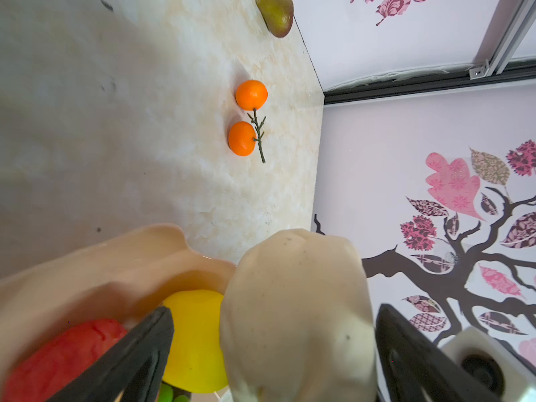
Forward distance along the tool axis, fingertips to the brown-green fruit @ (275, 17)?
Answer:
About 14.4 in.
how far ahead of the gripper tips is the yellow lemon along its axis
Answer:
About 0.9 in.
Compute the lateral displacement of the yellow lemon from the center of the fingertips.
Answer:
2.0 in to the left.
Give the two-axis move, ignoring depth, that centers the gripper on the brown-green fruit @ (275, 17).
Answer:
0.4 in to the right and 6.2 in up.
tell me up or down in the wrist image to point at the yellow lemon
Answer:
Down.
